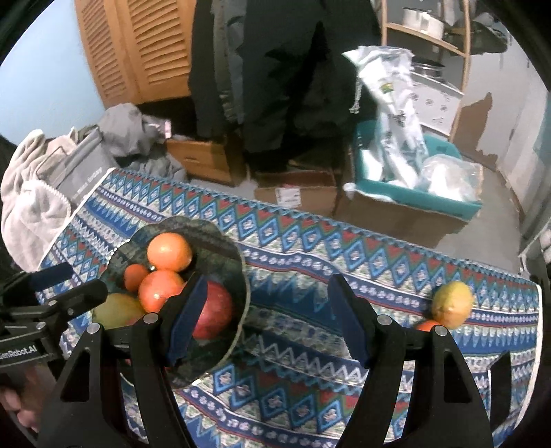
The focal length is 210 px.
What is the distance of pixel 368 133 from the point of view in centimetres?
49.4

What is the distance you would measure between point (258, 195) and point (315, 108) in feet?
1.076

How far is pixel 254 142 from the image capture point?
1.692 ft

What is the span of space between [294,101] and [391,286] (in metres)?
0.482

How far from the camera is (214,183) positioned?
37.03 inches

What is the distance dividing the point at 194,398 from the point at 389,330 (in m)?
0.242

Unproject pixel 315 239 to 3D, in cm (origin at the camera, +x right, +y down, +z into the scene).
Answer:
(6.5, 2.2, 27.4)

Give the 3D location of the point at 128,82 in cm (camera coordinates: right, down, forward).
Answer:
(-58.9, -59.9, 61.5)

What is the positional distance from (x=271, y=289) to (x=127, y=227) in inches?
12.34

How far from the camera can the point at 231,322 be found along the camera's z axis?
0.213m

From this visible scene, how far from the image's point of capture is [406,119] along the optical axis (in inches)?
16.50

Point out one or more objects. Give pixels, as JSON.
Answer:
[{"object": "lemon", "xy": [452, 303]}]

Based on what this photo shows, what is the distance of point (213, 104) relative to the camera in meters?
0.517

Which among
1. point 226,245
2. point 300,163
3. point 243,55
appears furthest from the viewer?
point 300,163

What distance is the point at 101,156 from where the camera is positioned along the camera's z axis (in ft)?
1.479

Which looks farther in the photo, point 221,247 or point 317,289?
point 221,247

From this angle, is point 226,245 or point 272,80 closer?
point 226,245

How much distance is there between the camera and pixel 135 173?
1.447ft
